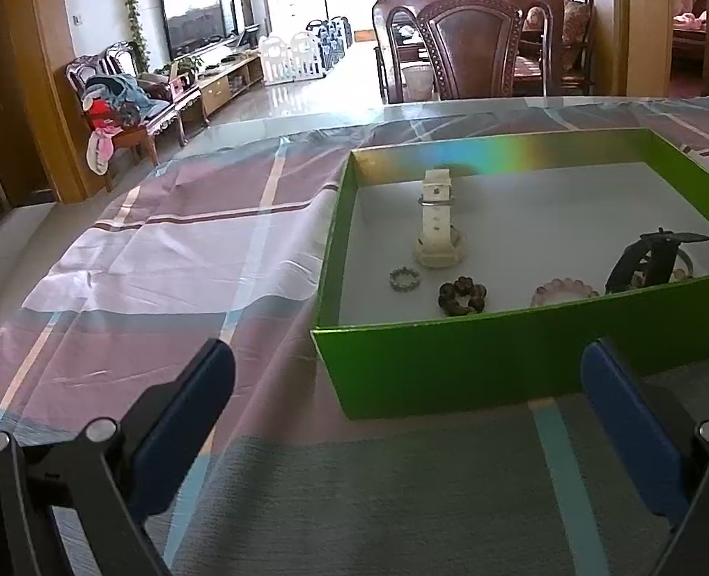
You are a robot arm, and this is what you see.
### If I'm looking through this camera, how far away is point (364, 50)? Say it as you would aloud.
Four thousand six hundred eighteen millimetres.

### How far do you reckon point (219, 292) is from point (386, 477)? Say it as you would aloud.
Two hundred ten millimetres.

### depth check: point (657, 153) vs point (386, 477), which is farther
Point (657, 153).

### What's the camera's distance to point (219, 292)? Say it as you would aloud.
Three hundred forty-four millimetres.

